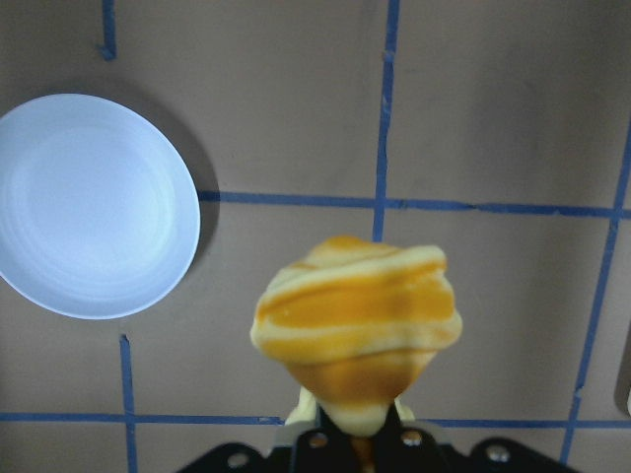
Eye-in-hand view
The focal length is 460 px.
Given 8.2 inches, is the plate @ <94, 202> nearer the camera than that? No
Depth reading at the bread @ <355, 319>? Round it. 5 inches
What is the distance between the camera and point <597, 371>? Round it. 20 inches
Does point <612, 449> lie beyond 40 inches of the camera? No
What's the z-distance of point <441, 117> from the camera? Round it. 17 inches
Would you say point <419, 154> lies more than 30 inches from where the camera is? No
